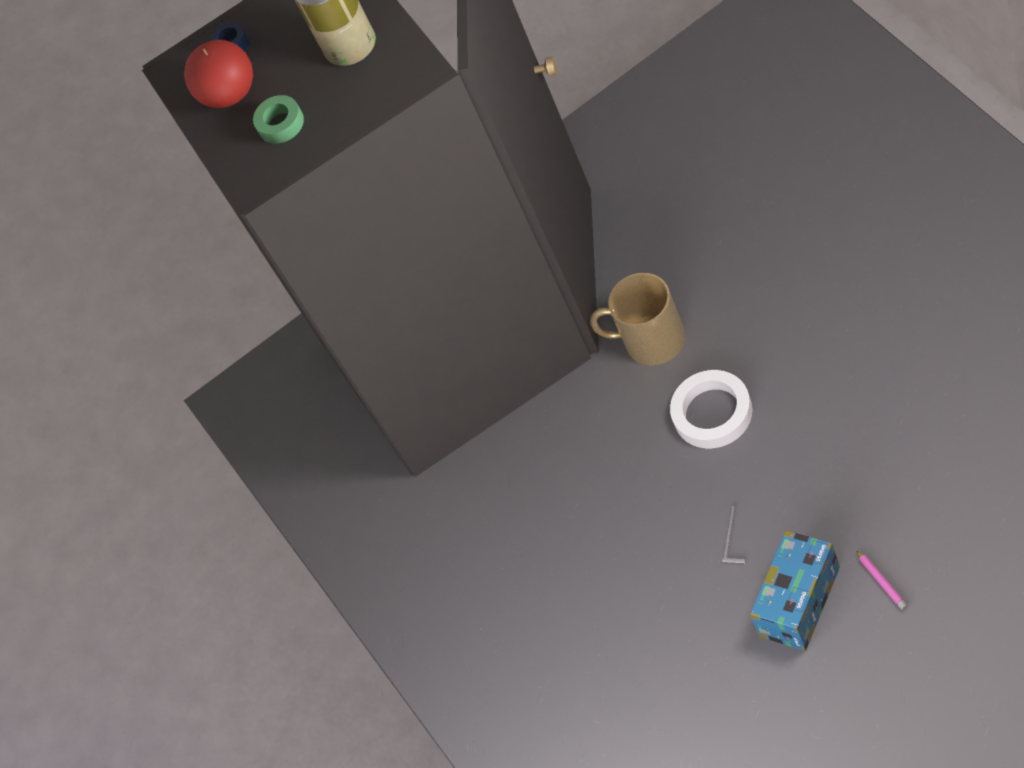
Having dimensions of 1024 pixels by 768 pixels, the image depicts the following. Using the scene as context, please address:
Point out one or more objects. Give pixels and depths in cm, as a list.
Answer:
- pen (882, 581): 282.0 cm

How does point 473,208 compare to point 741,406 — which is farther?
point 741,406

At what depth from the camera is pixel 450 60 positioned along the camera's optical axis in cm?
451.5

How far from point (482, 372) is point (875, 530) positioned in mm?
573

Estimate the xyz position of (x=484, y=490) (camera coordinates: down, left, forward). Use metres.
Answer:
(0.148, 0.038, 3.062)

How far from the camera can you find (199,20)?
4.77 metres

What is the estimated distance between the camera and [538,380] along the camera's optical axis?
3.10 metres

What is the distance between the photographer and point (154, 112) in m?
4.67

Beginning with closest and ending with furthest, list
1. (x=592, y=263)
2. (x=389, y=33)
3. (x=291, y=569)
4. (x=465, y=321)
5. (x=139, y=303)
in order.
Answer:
1. (x=389, y=33)
2. (x=465, y=321)
3. (x=592, y=263)
4. (x=291, y=569)
5. (x=139, y=303)

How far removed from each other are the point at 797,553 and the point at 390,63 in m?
0.81

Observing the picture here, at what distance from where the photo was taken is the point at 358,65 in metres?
2.64

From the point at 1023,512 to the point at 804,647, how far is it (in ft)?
1.09

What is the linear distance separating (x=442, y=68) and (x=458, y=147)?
0.377 ft

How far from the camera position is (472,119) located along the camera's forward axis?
2652 millimetres

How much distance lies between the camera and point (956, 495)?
2.86 m

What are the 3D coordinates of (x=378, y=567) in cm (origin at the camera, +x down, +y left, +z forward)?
(25.4, 18.5, 304.5)

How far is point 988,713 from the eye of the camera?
2704mm

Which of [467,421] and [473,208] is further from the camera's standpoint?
[467,421]
